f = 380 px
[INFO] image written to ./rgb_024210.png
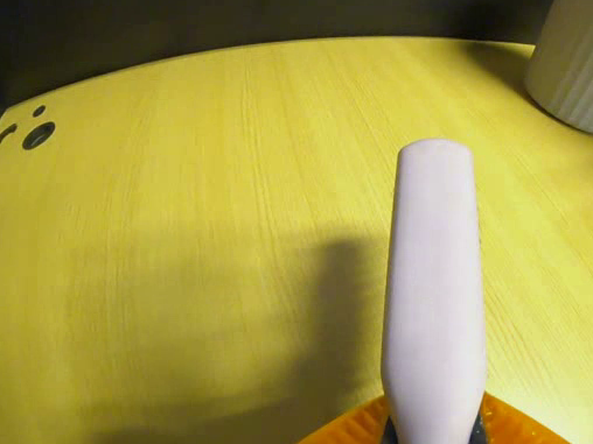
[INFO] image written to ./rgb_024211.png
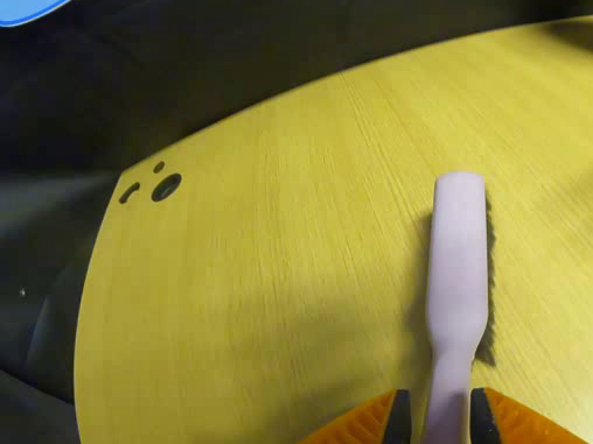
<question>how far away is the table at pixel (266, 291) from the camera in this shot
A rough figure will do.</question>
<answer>~11 inches</answer>
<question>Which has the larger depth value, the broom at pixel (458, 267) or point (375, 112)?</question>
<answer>point (375, 112)</answer>
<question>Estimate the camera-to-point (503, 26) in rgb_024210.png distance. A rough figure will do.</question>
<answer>~16 inches</answer>
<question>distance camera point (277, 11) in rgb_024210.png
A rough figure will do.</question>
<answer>~15 inches</answer>
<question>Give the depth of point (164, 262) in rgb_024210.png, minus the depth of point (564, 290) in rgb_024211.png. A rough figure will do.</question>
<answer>3 inches</answer>
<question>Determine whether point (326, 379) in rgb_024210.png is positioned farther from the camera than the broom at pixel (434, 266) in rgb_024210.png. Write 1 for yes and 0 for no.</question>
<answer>1</answer>
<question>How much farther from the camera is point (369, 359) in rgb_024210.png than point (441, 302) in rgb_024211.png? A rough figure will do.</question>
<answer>1 inch</answer>
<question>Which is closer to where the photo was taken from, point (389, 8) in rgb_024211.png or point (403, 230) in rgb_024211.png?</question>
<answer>point (403, 230) in rgb_024211.png</answer>
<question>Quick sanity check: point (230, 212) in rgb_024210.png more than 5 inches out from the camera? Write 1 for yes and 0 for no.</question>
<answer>1</answer>
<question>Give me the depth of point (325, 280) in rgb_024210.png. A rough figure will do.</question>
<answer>~9 inches</answer>
